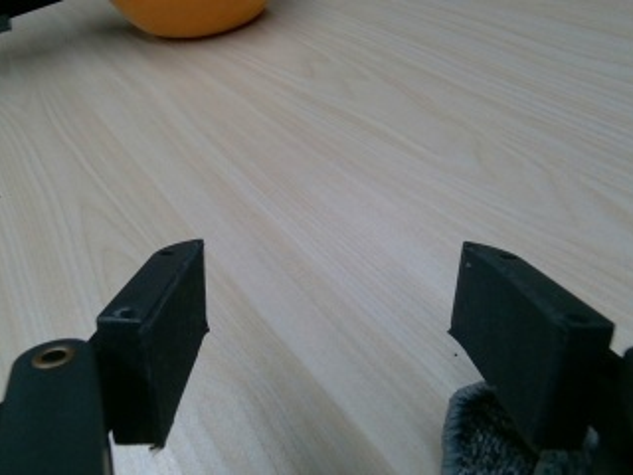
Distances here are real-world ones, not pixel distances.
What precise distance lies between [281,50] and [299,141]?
11.7 centimetres

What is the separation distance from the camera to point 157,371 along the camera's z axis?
0.069 meters

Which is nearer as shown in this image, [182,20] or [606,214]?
[606,214]

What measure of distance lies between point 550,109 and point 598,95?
0.030 m

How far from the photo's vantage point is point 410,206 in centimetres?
20.2

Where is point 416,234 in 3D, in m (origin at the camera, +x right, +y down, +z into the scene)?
(0.043, -0.001, 0.190)

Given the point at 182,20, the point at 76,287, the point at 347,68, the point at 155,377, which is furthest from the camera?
the point at 182,20

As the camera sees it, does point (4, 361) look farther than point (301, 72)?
No

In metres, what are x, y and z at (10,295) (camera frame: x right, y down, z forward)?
(-0.137, 0.026, 0.183)

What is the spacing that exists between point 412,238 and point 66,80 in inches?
11.74

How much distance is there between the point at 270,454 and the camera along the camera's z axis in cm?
13.5

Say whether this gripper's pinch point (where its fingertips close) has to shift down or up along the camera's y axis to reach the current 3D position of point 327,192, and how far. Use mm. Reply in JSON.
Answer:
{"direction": "up", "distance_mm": 28}

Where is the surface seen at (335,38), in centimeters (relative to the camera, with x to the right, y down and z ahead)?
(1.4, -15.0, 32.5)

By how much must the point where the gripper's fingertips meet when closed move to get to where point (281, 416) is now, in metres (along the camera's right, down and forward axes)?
(-0.013, 0.053, 0.029)

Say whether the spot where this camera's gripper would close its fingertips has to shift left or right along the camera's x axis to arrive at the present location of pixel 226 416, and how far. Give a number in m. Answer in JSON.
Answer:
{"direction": "left", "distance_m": 0.032}

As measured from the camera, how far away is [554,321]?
0.234ft

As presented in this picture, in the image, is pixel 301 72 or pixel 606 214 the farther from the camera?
pixel 301 72

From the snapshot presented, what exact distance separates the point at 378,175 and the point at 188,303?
0.490ft

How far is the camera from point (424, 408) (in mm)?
141

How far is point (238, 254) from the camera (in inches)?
7.48

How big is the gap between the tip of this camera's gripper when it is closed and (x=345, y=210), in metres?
0.093

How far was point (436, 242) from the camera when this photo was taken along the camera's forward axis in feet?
0.612

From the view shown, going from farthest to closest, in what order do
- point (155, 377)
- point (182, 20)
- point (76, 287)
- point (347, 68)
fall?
point (182, 20)
point (347, 68)
point (76, 287)
point (155, 377)

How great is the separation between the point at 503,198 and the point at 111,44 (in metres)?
0.339

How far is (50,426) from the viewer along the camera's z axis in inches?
2.00

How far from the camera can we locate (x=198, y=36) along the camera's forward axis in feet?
1.146

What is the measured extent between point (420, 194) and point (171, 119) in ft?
0.540
